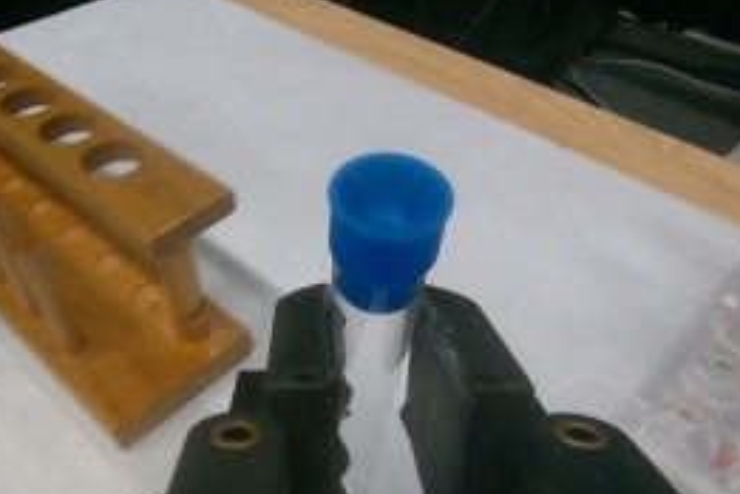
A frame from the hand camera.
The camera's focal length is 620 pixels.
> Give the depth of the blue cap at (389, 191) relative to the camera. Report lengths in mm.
Around 72 millimetres.
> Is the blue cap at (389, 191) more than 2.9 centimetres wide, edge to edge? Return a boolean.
False
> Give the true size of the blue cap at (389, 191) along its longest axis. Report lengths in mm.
About 19 millimetres, I think.
